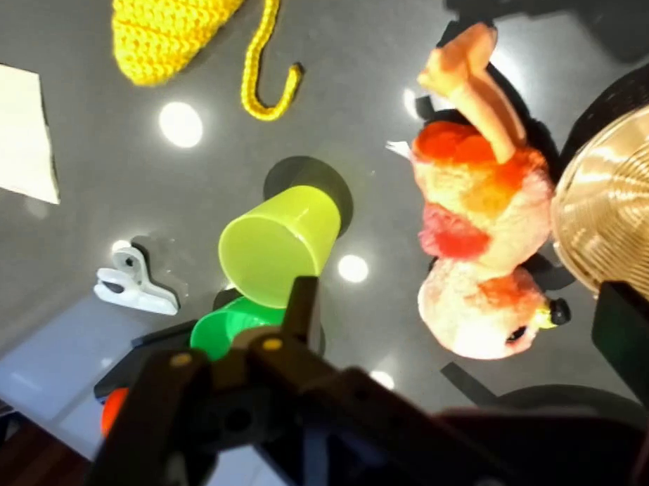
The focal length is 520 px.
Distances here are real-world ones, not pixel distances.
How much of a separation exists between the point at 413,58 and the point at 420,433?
12.18 inches

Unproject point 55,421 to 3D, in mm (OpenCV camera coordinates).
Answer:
(-359, 240, 727)

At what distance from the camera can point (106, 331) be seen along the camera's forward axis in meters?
0.596

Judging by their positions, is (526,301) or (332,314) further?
(332,314)

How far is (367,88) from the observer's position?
0.365 metres

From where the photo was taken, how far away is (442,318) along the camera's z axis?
1.150 feet

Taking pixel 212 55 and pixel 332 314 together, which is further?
pixel 332 314

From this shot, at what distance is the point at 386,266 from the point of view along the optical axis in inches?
16.90

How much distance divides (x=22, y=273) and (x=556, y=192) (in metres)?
0.562

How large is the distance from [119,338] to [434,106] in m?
0.436

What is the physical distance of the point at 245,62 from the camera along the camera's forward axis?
379 millimetres

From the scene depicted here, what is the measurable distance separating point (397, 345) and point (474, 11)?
281mm

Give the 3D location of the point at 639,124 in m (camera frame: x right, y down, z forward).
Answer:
(0.180, -0.068, 0.281)

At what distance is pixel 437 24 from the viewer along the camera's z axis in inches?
12.97

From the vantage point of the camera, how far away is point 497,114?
297mm

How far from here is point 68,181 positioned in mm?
509

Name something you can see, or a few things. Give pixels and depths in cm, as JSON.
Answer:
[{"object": "clip", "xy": [141, 294], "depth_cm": 52.4}, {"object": "plush", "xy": [477, 214], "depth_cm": 30.9}]

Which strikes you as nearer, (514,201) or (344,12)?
(514,201)
